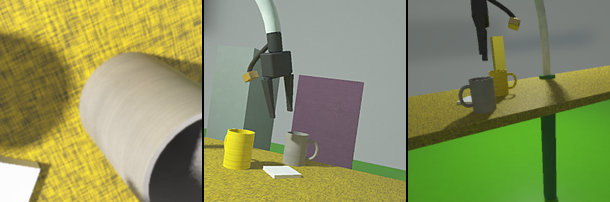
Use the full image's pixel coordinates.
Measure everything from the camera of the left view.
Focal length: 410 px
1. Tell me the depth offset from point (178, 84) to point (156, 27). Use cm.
5.3 centimetres
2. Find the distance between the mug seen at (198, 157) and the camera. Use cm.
25.8 centimetres
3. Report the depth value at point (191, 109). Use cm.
19.3 centimetres
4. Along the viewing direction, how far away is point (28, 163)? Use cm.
27.1 centimetres
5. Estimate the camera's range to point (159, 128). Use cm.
19.4 centimetres
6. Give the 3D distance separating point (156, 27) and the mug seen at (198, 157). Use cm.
8.8 centimetres
